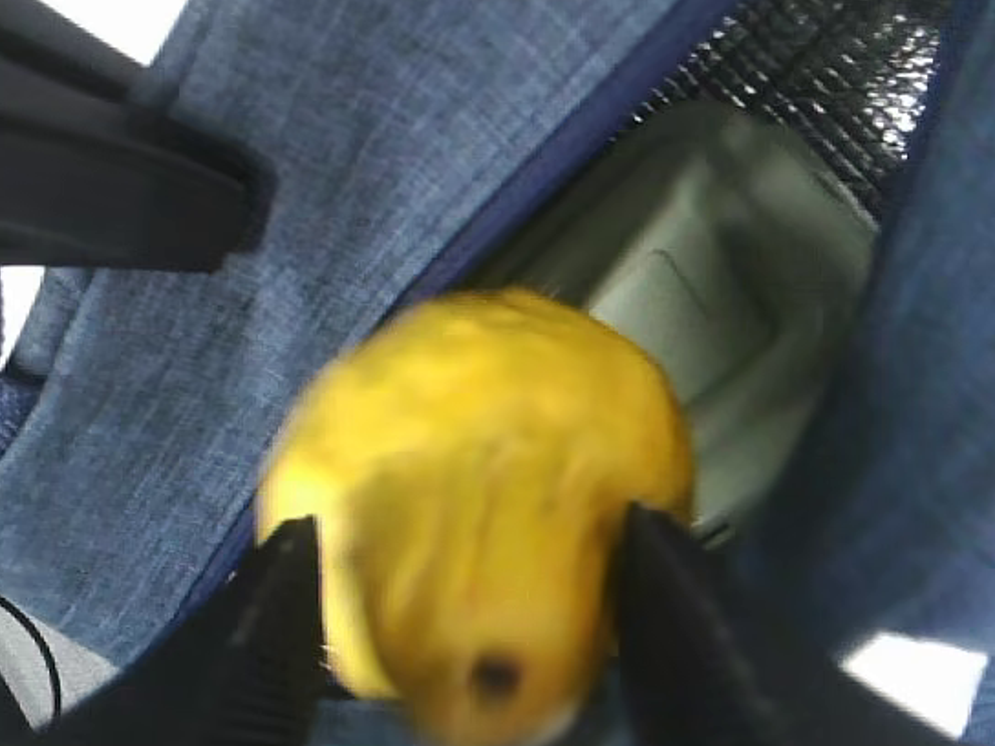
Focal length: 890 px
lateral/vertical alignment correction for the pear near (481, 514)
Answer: The offset is 0.2 cm right and 1.5 cm up.
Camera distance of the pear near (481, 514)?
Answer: I'd estimate 10.8 cm.
